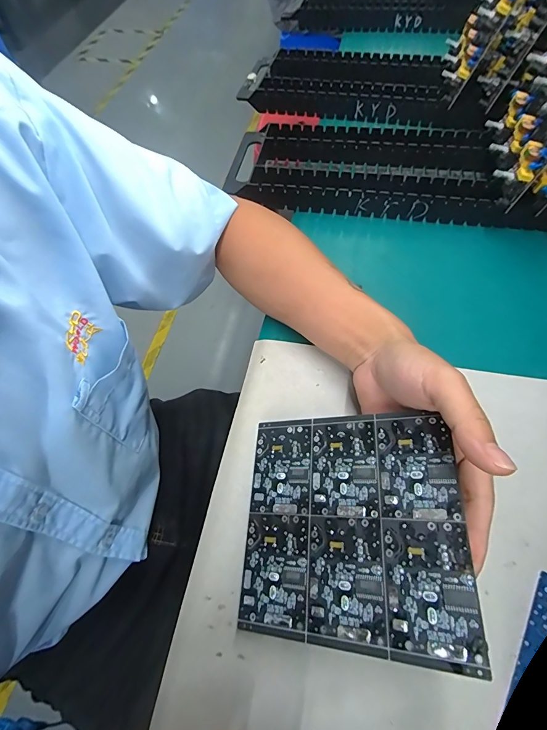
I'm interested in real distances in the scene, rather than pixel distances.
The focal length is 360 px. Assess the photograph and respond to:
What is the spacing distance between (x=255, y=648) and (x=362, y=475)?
13.5 centimetres

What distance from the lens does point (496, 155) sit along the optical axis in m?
0.420

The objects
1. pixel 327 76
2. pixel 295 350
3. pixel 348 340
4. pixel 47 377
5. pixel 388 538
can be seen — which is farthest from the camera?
pixel 327 76

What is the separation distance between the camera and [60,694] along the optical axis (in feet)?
1.260

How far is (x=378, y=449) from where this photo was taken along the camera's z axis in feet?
0.806

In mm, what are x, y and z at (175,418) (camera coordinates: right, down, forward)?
(-144, 78, 521)

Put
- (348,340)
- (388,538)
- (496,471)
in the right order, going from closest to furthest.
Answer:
1. (496,471)
2. (388,538)
3. (348,340)

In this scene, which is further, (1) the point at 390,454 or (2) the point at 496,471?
(1) the point at 390,454

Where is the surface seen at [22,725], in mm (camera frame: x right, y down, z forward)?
(-185, 266, 264)

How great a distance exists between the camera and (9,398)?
0.240 m

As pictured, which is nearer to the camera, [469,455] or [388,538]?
[469,455]

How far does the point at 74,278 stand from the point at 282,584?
0.261m

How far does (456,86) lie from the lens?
467 mm

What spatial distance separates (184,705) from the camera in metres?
0.225

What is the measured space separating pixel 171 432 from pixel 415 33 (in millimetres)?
826

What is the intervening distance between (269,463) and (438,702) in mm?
175

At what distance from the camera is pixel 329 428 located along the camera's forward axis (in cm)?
26.9

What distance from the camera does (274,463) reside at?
0.275 m

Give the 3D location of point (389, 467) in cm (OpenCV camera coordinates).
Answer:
(7.7, 6.7, 23.8)

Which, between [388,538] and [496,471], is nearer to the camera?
[496,471]

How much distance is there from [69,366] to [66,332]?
0.084 ft

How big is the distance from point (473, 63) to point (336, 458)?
0.520 metres

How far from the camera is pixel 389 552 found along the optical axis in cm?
21.6
